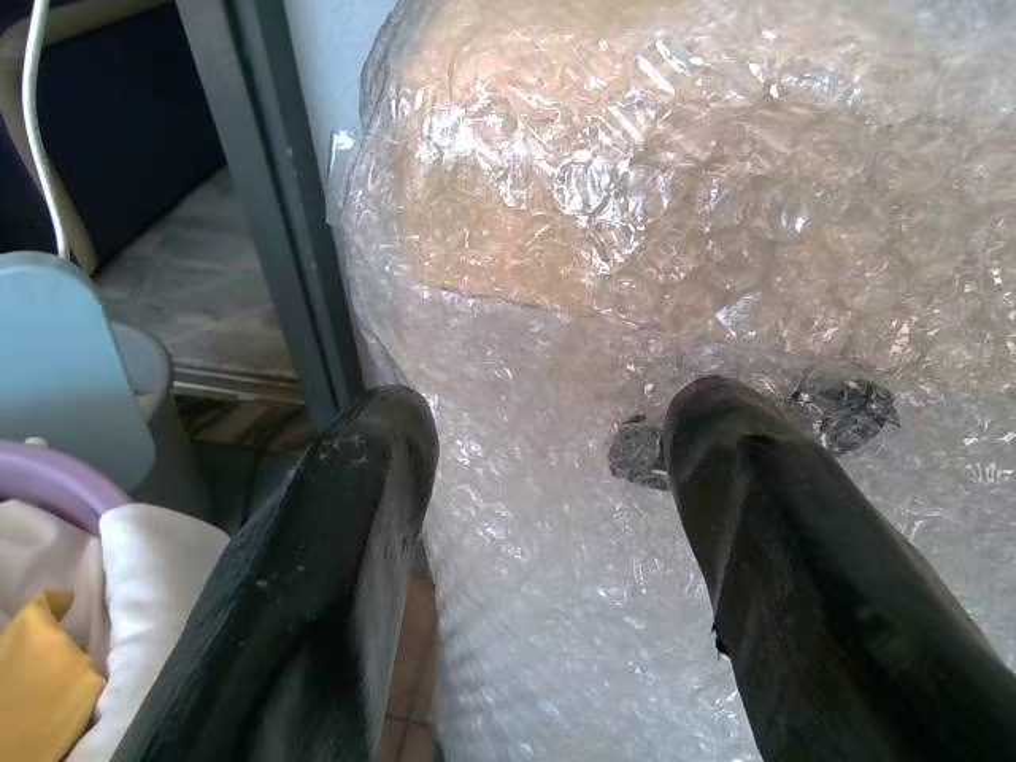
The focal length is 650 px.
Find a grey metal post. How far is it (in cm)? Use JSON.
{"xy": [277, 205], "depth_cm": 73.4}
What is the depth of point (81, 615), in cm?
27.7
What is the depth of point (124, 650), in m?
0.24
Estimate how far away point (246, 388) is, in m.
1.01
